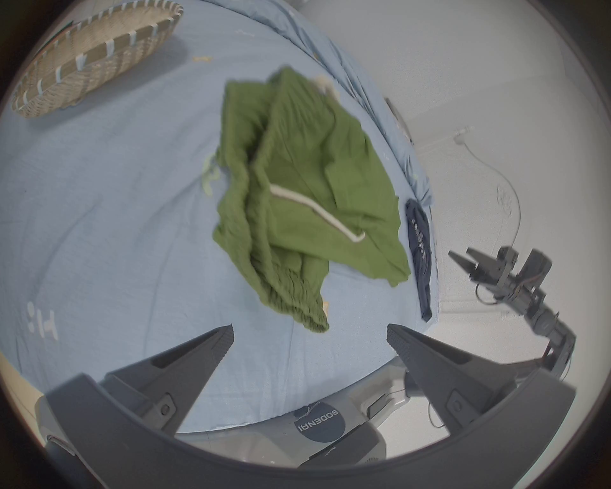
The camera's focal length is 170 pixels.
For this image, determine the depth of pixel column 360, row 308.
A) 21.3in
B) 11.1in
B)
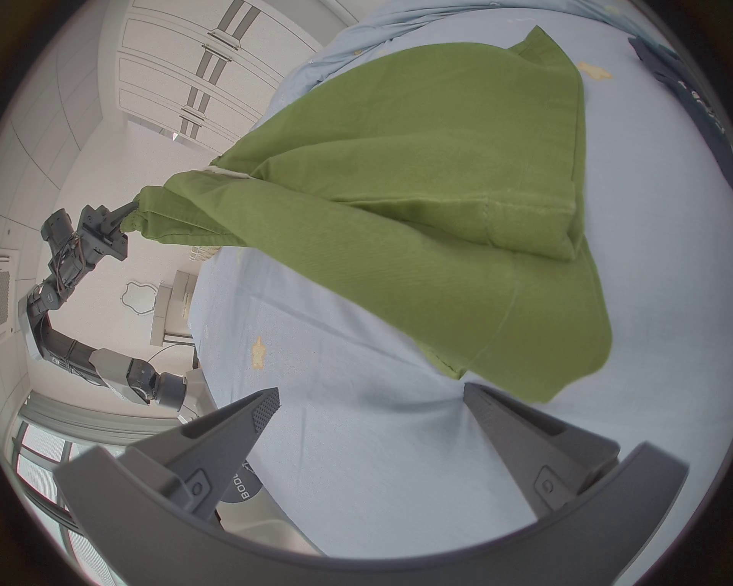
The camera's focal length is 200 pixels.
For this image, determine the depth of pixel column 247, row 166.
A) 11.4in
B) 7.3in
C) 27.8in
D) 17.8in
B)
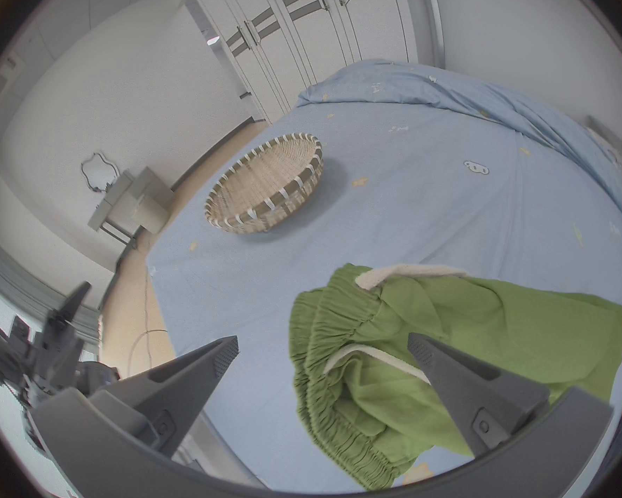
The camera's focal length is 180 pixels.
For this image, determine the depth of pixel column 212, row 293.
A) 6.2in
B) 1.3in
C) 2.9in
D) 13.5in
D)
